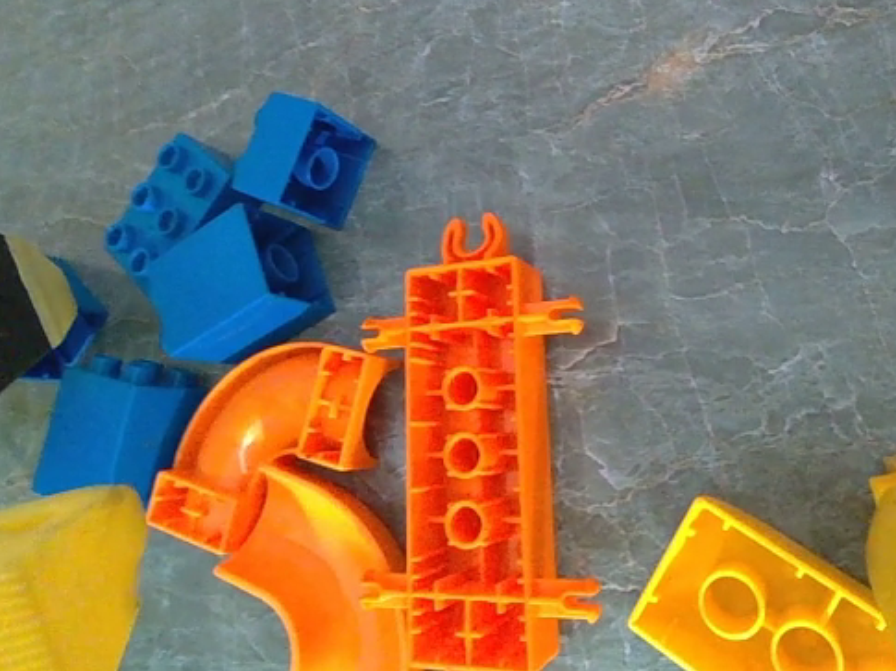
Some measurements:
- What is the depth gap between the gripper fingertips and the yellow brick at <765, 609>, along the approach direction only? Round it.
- About 3 cm
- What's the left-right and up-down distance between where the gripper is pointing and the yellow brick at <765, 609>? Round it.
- Right: 5 cm, down: 6 cm
